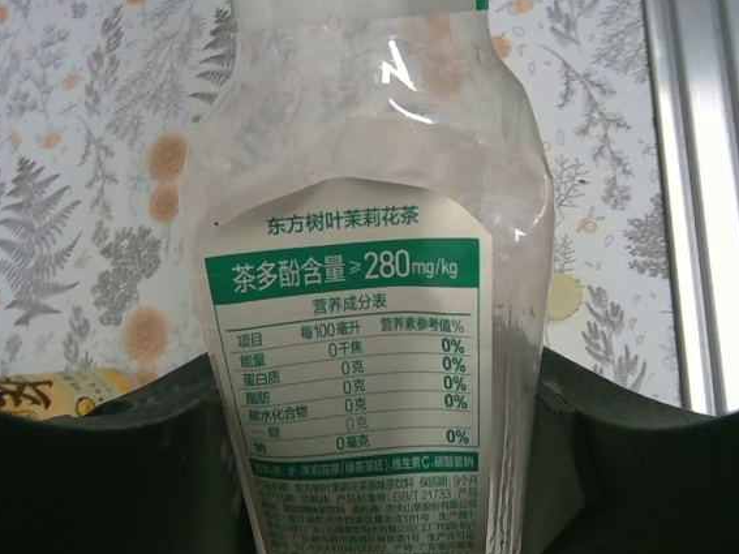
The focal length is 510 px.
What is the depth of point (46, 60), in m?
0.483
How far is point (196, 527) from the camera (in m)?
0.071
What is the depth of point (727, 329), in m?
0.302
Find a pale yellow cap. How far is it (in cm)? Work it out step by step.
Position in the image: (563, 296)
Edge pixels: (563, 320), (569, 273)
Apparent size = √((569 - 563)² + (320 - 273)²) = 47 px
Real size ≈ 3.0 cm
Distance from the camera = focal length × real size / apparent size = 510 × 3.0 / 47 = 32.6 cm
